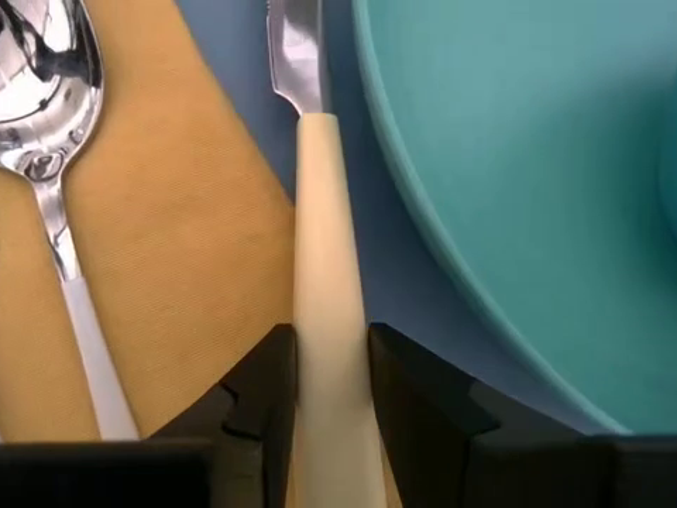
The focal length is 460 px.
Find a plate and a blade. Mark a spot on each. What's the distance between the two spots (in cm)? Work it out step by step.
Plate: at (516, 86), depth ≈ 14.5 cm
Blade: at (288, 23), depth ≈ 12.6 cm
Difference across the image ≈ 7.4 cm
Depth difference = 14.5 - 12.6 = 1.9 cm
Total distance = sqrt(difference across the image^2 + depth difference^2) = sqrt(7.4^2 + 1.9^2) = 7.6 cm
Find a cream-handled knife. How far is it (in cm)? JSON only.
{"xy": [339, 446], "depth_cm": 9.5}
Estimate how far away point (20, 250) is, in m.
0.11
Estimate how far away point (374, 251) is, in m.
0.13
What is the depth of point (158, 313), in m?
0.11
